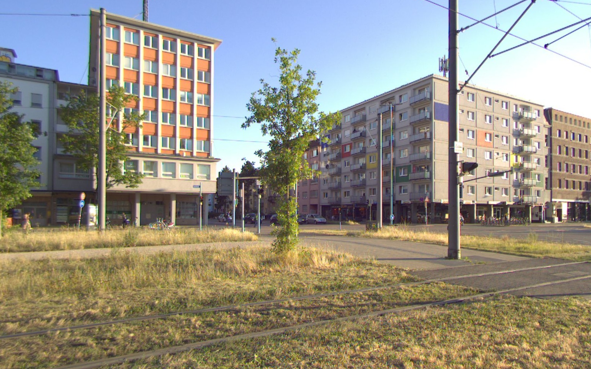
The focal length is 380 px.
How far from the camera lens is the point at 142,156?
44.0 meters

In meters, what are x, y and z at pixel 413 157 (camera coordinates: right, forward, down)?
(17.69, 56.62, -3.85)

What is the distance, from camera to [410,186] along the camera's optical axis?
5808 cm

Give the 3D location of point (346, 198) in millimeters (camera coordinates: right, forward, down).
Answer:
(9792, 71971, 2557)

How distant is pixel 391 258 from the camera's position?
1097 cm

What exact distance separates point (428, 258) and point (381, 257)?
4.57 feet

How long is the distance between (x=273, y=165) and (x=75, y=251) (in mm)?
7413

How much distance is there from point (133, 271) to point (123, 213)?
38.0 metres

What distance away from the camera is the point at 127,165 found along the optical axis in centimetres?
4365

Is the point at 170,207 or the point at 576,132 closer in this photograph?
the point at 170,207

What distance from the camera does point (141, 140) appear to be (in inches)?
1936

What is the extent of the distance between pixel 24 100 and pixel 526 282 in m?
52.7

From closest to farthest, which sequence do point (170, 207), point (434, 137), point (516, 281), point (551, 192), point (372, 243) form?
point (516, 281)
point (372, 243)
point (170, 207)
point (434, 137)
point (551, 192)

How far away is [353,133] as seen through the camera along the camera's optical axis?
69.6 metres

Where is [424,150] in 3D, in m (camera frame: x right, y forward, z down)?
(19.35, 56.83, -4.95)

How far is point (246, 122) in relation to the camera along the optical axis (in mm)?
10063

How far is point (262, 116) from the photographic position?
10.2m

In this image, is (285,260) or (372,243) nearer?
(285,260)

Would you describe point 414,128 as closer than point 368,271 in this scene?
No

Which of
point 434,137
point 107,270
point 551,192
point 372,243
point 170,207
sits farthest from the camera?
point 551,192

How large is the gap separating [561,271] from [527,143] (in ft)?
218

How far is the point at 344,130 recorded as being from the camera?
73889mm

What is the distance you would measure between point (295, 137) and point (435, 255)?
227 inches
